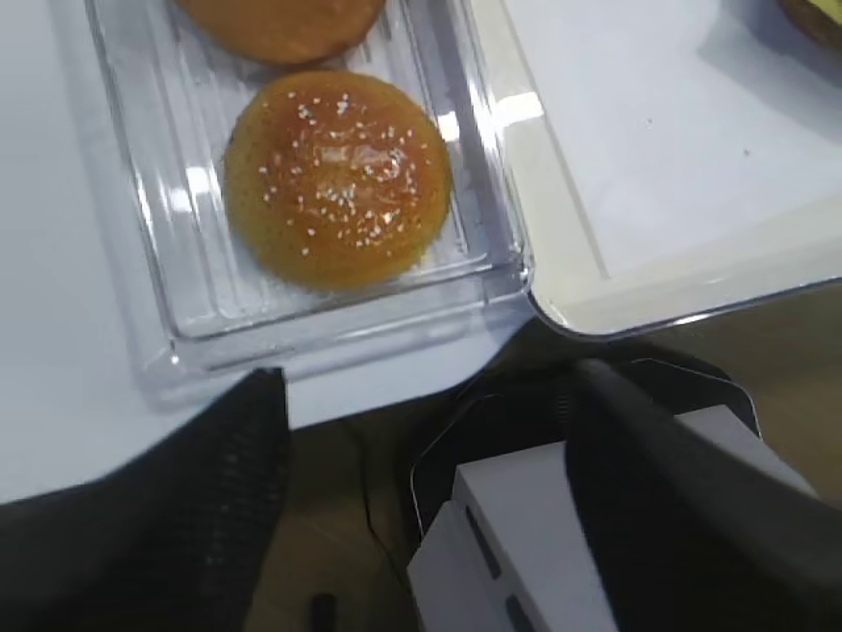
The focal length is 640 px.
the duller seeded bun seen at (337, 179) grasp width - 8.8cm.
